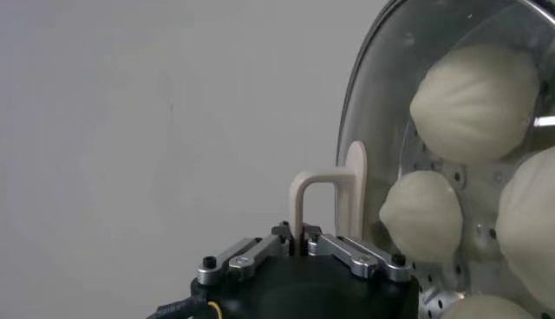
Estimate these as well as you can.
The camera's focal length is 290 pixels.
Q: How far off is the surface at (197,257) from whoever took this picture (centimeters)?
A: Approx. 47.6 centimeters.
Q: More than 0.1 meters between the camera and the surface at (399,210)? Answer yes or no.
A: Yes.
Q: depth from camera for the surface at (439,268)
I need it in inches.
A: Approx. 9.8 inches.
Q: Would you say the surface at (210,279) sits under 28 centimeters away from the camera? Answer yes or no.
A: Yes.
